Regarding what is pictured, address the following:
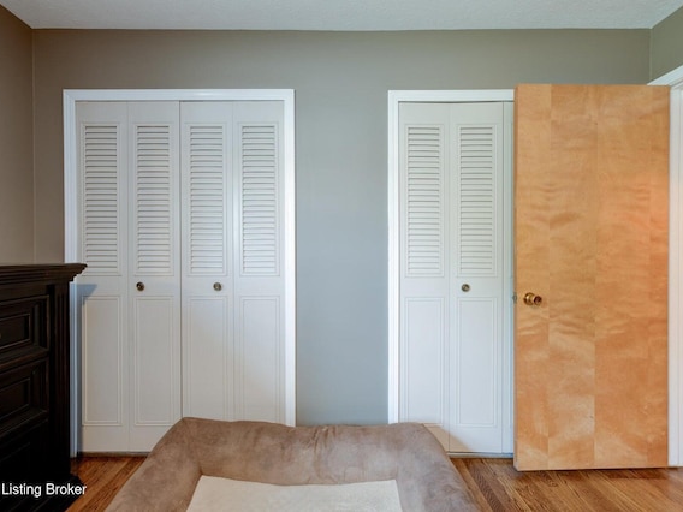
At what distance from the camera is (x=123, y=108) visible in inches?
83.2

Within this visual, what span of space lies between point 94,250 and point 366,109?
178 centimetres

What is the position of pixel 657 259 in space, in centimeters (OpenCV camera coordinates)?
(171, 2, 201)

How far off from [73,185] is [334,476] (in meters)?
2.14

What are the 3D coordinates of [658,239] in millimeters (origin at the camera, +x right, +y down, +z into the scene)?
(1718, -88, 2009)

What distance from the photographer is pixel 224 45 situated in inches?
83.2

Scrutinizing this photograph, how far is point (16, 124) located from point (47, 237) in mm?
632

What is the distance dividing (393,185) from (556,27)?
1.28 m

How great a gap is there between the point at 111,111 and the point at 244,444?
1.99m

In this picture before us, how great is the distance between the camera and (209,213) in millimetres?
2131

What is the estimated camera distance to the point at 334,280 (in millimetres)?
2156

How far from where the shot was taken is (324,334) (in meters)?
2.16

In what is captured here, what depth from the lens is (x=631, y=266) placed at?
201cm

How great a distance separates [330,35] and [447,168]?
1.03 meters

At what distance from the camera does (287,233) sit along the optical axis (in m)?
2.14

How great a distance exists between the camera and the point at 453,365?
2137 millimetres

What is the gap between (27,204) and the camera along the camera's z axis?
2.07 metres

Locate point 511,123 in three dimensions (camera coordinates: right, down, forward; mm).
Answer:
(979, -765, 2125)
